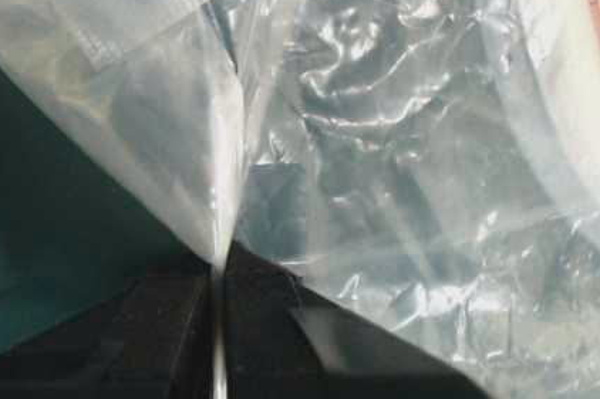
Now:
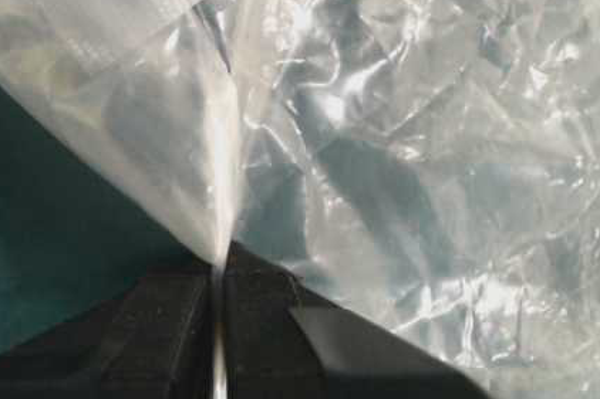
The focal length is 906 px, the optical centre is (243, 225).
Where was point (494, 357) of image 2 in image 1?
[488, 355]
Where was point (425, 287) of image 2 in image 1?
[421, 286]
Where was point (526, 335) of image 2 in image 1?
[519, 334]
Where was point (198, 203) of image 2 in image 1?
[200, 203]
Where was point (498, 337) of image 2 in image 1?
[491, 335]
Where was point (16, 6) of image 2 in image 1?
[30, 1]
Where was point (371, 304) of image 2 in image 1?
[368, 303]
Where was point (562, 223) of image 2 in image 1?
[559, 226]
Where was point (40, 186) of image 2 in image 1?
[49, 180]
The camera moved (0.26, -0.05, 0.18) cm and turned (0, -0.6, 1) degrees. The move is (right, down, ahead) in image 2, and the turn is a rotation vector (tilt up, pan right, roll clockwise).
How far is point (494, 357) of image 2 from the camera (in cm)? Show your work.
In image 1: (488, 355)
Lens distortion: small
Without the rotation = (488, 355) rotated by (0, 0.6, -1) degrees = (500, 351)
Shift in x = 500 − 494 = 6 px, too small to triangulate
Depth by eye ≈ 19.7 cm
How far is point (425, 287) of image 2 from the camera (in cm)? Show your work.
In image 1: (421, 286)
Lens distortion: small
Without the rotation = (421, 286) rotated by (0, 0.6, -1) degrees = (432, 283)
Shift in x = 432 − 425 = 7 px, too small to triangulate
Depth by eye ≈ 18.9 cm
